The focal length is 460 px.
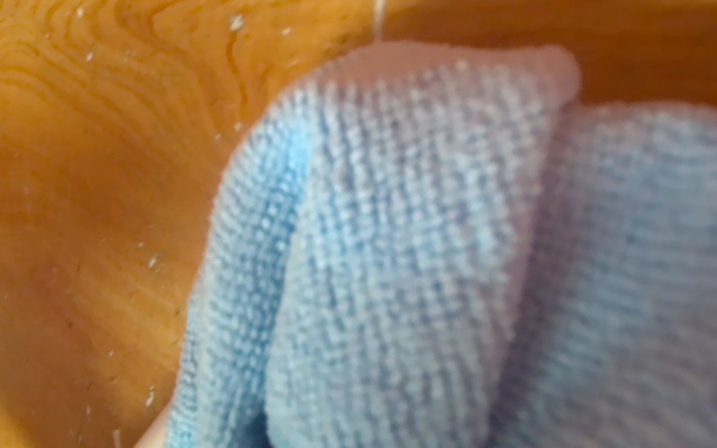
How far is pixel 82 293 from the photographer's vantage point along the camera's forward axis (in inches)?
6.88

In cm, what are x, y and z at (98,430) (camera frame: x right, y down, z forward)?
(-10.2, 7.5, 17.0)

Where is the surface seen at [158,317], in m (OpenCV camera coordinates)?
(-0.068, 0.029, 0.150)

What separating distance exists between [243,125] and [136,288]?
0.233ft

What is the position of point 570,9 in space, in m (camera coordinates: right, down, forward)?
(0.037, -0.035, 0.087)

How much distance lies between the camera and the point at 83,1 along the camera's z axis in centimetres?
17.3

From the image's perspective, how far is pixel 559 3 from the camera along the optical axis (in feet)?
0.29

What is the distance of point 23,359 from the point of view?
20.5 centimetres

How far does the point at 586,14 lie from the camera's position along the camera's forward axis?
85 mm

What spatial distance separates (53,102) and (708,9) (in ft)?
0.70

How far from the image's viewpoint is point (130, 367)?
158 millimetres

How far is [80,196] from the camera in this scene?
17.5 centimetres

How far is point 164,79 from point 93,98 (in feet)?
0.14

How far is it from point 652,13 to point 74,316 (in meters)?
0.20

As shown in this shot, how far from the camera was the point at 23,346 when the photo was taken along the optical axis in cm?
20.4

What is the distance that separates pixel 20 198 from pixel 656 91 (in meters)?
0.24

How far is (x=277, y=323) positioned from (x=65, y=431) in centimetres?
16.8

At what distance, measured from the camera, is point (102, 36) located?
0.544 ft
